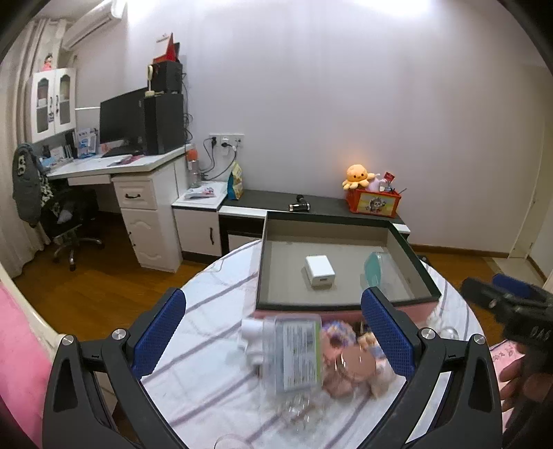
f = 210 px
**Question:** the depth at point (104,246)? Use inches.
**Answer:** 55.6 in

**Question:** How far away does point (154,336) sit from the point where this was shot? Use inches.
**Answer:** 2.7 in

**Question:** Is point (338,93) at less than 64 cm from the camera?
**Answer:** No

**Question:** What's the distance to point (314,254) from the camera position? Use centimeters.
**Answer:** 41.1 cm

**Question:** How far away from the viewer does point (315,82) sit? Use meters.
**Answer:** 1.095 m

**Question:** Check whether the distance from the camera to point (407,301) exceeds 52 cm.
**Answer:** No

